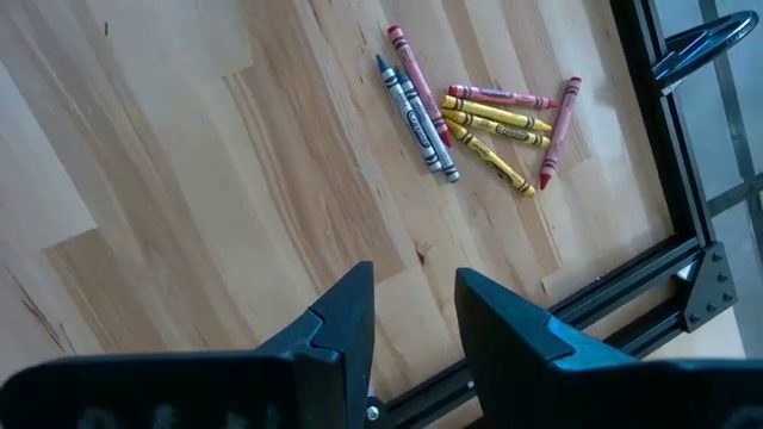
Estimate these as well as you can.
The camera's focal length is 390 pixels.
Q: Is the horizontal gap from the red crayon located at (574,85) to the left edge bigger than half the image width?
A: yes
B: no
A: A
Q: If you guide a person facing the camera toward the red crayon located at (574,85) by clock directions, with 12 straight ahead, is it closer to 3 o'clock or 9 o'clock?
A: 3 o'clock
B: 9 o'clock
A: B
